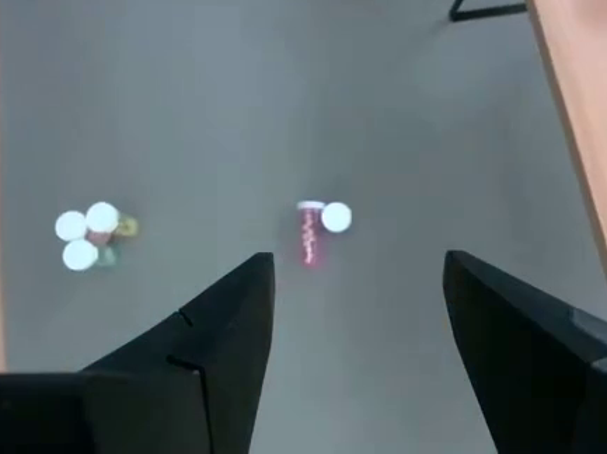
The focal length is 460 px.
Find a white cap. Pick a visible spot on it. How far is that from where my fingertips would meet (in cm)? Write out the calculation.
Where the fingertips would meet: at (369, 278), depth ~ 10.9 cm
White cap: at (82, 252), depth ~ 39.3 cm
Ahead = object depth - fingertip depth = 39.3 - 10.9 = 28.4 cm
Right of the fingertips ~ -22.1 cm
Down from the fingertips ~ 2.7 cm
Total distance = sqrt(ahead**2 + right**2 + down**2) = sqrt(28.4**2 + (-22.1)**2 + 2.7**2) = 36.1 cm
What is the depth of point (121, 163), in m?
0.471
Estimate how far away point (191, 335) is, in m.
0.066
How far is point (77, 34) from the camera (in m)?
0.503
